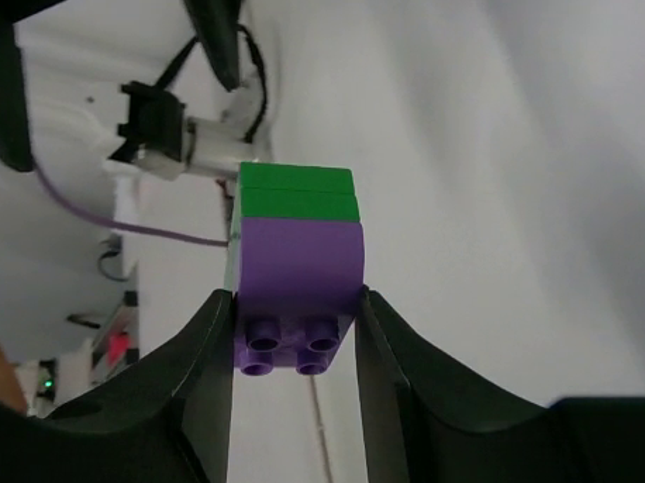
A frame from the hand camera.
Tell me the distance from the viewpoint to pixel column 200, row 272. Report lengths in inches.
30.1 inches
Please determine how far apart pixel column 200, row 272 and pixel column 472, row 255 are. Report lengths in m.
0.482 metres
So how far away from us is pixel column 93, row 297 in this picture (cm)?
179.4 centimetres
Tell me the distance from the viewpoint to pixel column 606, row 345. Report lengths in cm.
28.4 centimetres
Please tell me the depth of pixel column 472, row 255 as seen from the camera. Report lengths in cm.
36.3 centimetres
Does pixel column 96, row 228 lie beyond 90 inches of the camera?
nope
